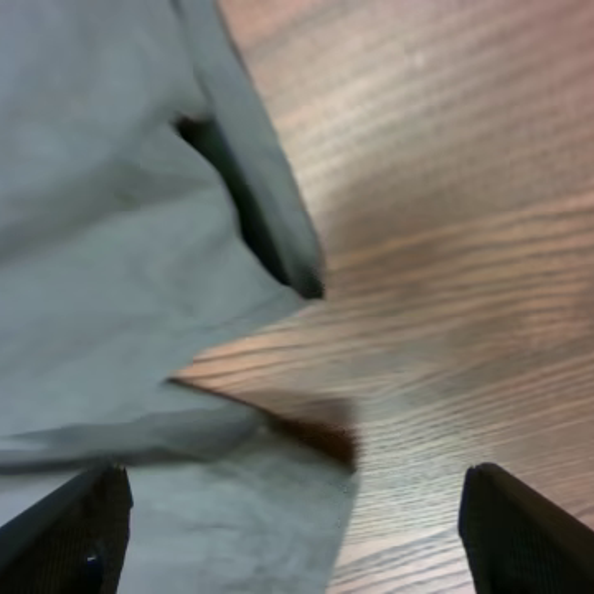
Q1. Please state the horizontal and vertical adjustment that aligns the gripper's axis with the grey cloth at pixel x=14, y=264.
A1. left: 0.158 m, down: 0.038 m

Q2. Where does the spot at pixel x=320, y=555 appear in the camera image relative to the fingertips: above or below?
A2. below

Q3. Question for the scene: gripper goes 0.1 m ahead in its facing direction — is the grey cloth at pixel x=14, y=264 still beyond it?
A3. yep

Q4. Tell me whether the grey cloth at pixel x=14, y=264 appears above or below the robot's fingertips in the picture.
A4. above

